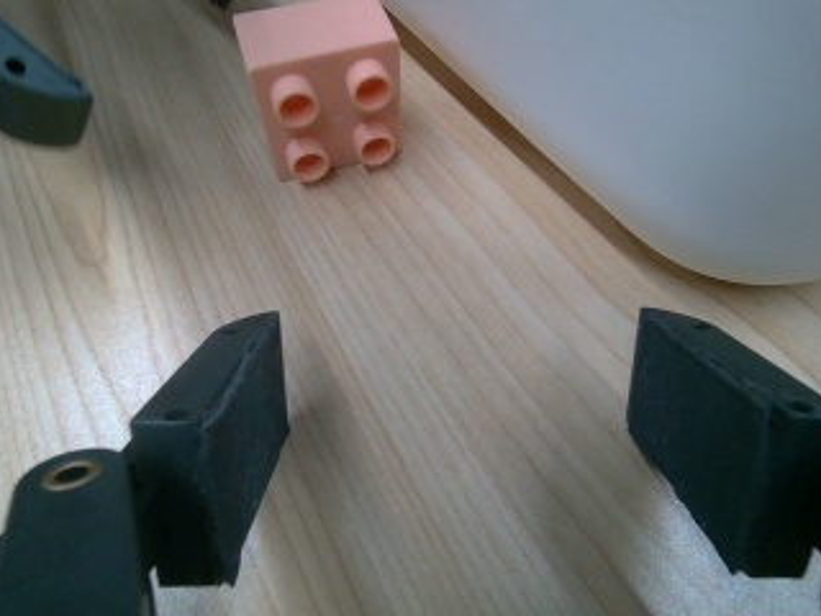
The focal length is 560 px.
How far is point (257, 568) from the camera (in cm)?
9.3
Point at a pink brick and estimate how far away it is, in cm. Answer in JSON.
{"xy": [319, 44], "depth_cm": 11.4}
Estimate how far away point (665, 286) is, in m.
0.122
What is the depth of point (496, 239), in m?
0.128
